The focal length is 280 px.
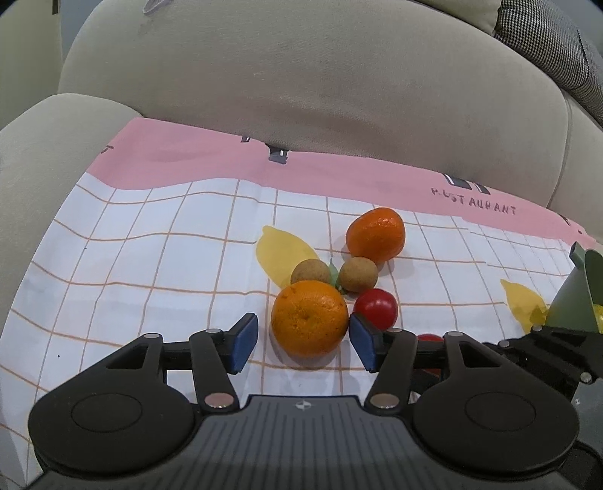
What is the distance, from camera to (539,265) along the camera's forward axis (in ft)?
0.86

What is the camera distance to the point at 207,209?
0.23 m

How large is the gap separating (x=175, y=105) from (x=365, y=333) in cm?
38.2

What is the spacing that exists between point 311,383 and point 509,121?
480mm

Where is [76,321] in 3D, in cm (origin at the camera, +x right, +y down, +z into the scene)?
(-17.4, 5.4, 15.9)

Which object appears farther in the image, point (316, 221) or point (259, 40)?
point (259, 40)

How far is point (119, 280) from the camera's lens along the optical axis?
0.18m

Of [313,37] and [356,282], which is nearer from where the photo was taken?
[356,282]

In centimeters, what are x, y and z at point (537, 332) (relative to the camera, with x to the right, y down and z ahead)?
(14.4, 5.0, 12.2)

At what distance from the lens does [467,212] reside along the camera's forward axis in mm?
306

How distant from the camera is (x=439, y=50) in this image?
292 mm

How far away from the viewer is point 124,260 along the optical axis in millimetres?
195

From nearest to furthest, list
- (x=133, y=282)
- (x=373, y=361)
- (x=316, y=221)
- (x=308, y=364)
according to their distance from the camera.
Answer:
(x=373, y=361), (x=308, y=364), (x=133, y=282), (x=316, y=221)

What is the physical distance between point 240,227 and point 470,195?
314 millimetres

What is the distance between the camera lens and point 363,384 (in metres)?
0.15

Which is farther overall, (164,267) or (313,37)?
(313,37)

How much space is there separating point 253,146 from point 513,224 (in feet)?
1.21

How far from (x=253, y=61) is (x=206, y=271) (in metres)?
0.28

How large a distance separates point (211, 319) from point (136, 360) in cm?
9.5

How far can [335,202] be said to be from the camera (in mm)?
268

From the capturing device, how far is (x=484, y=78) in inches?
12.03

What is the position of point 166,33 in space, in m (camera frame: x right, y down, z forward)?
(-0.194, -0.308, 0.271)

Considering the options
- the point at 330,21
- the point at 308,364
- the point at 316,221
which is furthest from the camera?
the point at 330,21
